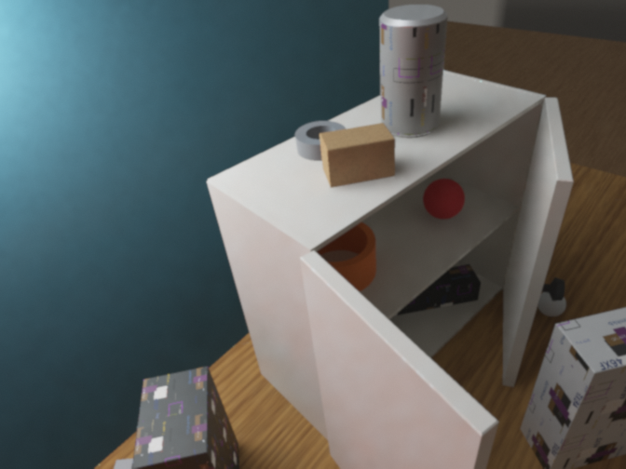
### I need to know which is nearer the camera, the can at <412, 68> or the ball at <551, 305>.
the can

### What's the 3D distance the spot at <360, 119> to the box at <620, 380>?
38.1 cm

### Taking 30 cm as the threshold, is the box at <620, 380> beyond it from the camera?
yes

### The spot at <487, 102> or the spot at <88, 317>: which one is nearer the camera?
the spot at <487, 102>

### Estimate the camera's range to the spot at <454, 288>.
72.3 cm

### In the actual world, the spot at <487, 102> is how far from the can at <412, 68>?
15.3 cm

